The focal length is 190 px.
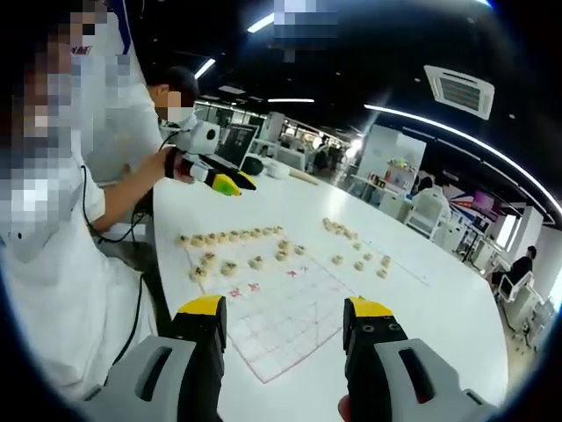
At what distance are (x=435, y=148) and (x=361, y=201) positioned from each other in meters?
4.901

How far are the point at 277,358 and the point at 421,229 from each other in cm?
270.1

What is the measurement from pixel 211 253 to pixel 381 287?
37.2 centimetres

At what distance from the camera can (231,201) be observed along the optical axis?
59.3cm

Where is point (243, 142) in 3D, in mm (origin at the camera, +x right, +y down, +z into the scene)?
(-201, -361, 871)

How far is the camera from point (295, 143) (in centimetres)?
487.4

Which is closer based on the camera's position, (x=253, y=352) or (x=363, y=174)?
(x=253, y=352)

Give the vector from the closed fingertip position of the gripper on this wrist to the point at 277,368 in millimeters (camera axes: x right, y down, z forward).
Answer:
(-19, 127, 37)

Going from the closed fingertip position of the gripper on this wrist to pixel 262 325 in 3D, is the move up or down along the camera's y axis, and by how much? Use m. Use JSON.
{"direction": "down", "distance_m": 0.096}

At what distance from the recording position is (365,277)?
38.8 centimetres

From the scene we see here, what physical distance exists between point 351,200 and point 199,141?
101.4 centimetres

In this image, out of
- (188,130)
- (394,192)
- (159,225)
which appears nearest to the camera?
(188,130)

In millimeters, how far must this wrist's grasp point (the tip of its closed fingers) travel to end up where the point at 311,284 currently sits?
219

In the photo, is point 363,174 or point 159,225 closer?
point 159,225

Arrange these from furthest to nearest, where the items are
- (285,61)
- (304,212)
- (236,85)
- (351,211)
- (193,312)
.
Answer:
(236,85) → (285,61) → (351,211) → (304,212) → (193,312)

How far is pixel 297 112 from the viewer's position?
4943 millimetres

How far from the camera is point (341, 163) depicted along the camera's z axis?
4740 millimetres

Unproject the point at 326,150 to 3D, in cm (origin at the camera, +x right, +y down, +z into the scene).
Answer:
(115.9, -175.0, 478.7)

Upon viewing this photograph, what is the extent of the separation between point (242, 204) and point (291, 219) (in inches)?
6.43

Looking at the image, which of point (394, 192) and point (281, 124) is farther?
point (281, 124)

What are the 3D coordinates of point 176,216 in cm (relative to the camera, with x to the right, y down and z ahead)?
(-26.8, 0.4, 40.9)

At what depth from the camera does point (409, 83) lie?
1.922 m

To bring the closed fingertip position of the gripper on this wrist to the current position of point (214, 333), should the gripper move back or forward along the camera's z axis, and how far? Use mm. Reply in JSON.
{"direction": "back", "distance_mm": 62}

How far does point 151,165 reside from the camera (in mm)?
323

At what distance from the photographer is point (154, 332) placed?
7.45 inches

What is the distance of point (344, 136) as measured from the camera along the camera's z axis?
4791 millimetres

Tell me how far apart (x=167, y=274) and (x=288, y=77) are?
4514 millimetres
